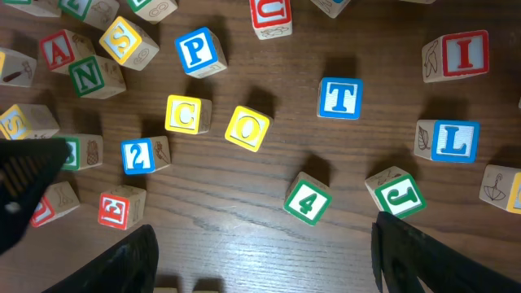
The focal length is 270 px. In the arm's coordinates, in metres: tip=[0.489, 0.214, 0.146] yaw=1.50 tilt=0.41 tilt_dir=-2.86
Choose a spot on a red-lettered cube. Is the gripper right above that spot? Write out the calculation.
Red-lettered cube: at (122, 202)
Where the gripper would land: (283, 176)
Error right in the picture ≈ -0.144 m
Error up in the picture ≈ -0.023 m
Picture right, in the arm's axes = (cos(yaw), sin(yaw)) = (cos(1.50), sin(1.50)) = (0.071, 0.997)
Picture up, in the arm's axes = (-sin(yaw), cos(yaw)) = (-0.997, 0.071)
Move = error right × picture right + error up × picture up = -0.144 × (0.071, 0.997) + (-0.023) × (-0.997, 0.071) = (0.013, -0.145) m
Goal = tip + move = (0.489, 0.214) + (0.013, -0.145) = (0.502, 0.069) m
Length of the move = √(0.013² + (-0.145)²) = 0.146 m
Lined up (within 0.02 m)? 0.146 ≥ 0.02, so no
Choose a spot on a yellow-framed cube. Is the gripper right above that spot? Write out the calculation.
Yellow-framed cube: at (250, 123)
Where the gripper would land: (283, 176)
Error right in the picture ≈ -0.024 m
Error up in the picture ≈ 0.047 m
Picture right, in the arm's axes = (cos(yaw), sin(yaw)) = (cos(1.50), sin(1.50)) = (0.071, 0.997)
Picture up, in the arm's axes = (-sin(yaw), cos(yaw)) = (-0.997, 0.071)
Move = error right × picture right + error up × picture up = -0.024 × (0.071, 0.997) + 0.047 × (-0.997, 0.071) = (-0.049, -0.021) m
Goal = tip + move = (0.489, 0.214) + (-0.049, -0.021) = (0.440, 0.193) m
Length of the move = √((-0.049)² + (-0.021)²) = 0.053 m
Lined up (within 0.02 m)? 0.053 ≥ 0.02, so no
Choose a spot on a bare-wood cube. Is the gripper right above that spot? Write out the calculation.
Bare-wood cube: at (500, 190)
Where the gripper would land: (283, 176)
Error right in the picture ≈ 0.166 m
Error up in the picture ≈ -0.003 m
Picture right, in the arm's axes = (cos(yaw), sin(yaw)) = (cos(1.50), sin(1.50)) = (0.071, 0.997)
Picture up, in the arm's axes = (-sin(yaw), cos(yaw)) = (-0.997, 0.071)
Move = error right × picture right + error up × picture up = 0.166 × (0.071, 0.997) + (-0.003) × (-0.997, 0.071) = (0.015, 0.165) m
Goal = tip + move = (0.489, 0.214) + (0.015, 0.165) = (0.504, 0.379) m
Length of the move = √(0.015² + 0.165²) = 0.166 m
Lined up (within 0.02 m)? 0.166 ≥ 0.02, so no
